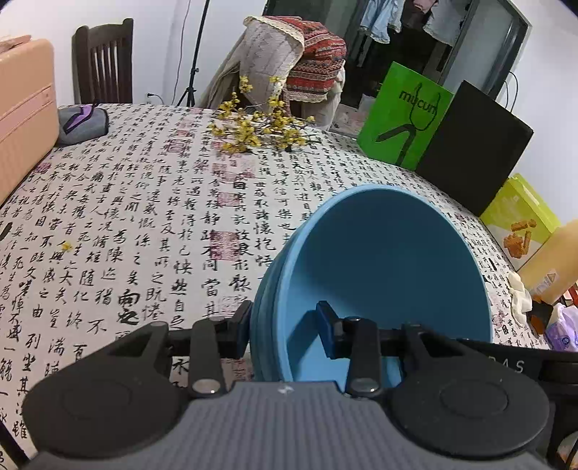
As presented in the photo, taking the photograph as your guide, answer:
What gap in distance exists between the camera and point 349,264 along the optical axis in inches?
7.16

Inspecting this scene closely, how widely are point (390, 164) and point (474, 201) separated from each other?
0.300 meters

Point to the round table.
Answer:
[151,217]

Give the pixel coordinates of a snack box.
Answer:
[520,224]

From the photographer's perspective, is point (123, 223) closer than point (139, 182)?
Yes

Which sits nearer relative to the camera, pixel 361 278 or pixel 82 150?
pixel 361 278

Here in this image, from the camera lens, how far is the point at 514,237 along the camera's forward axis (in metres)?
0.574

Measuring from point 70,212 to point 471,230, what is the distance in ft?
2.925

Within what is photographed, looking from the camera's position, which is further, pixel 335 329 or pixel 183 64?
pixel 183 64

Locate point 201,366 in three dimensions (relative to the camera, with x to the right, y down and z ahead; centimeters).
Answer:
(-2.5, 3.6, 6.9)

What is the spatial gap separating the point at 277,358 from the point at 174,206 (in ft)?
1.135

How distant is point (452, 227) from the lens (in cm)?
15.5

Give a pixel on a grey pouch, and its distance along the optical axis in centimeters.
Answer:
[81, 123], 43.7 centimeters

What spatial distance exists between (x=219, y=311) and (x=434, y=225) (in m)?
0.233

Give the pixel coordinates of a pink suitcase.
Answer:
(21, 112)

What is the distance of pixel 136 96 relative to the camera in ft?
3.965

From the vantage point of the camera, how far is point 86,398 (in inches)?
1.70

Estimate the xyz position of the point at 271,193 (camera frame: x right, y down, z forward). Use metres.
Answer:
(-0.026, -0.081, 0.463)

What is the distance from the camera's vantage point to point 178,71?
4.808 ft

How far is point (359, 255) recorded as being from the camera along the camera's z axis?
0.594ft

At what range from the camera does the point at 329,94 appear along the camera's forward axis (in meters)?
1.141

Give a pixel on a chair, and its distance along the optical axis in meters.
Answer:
[103,65], 0.651 meters
